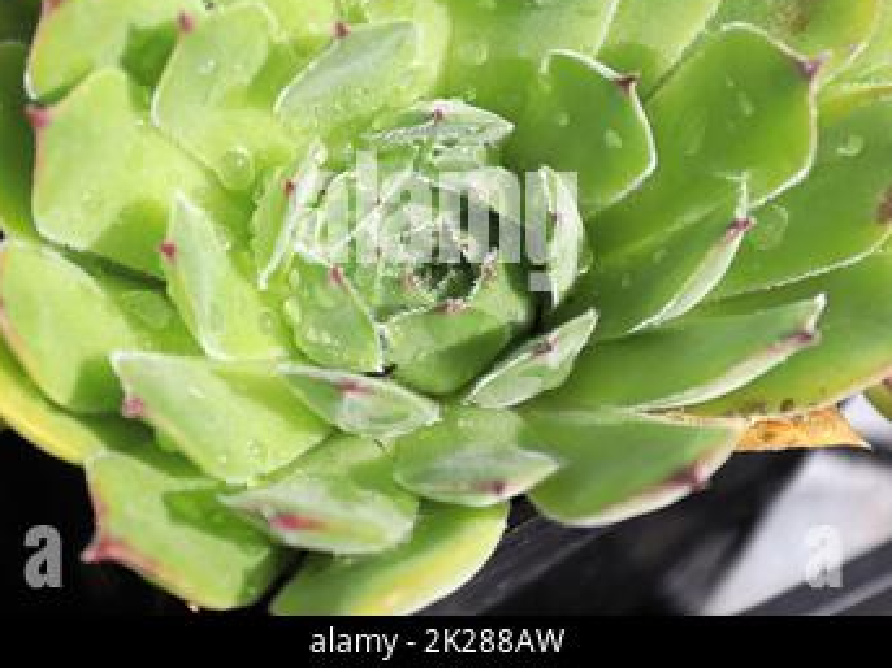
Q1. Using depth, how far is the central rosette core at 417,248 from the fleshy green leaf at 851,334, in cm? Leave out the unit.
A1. 3.3

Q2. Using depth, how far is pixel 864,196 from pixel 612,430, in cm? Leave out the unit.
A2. 2.5

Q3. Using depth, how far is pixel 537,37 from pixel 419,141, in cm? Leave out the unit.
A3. 1.2

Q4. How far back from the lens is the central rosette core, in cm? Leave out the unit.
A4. 18.5

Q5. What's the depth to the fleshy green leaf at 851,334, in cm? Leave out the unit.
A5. 17.8

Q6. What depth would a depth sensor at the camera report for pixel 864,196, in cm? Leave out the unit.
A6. 17.8

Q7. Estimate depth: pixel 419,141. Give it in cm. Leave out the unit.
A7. 18.5

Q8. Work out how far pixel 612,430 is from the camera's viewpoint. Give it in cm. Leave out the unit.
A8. 17.4

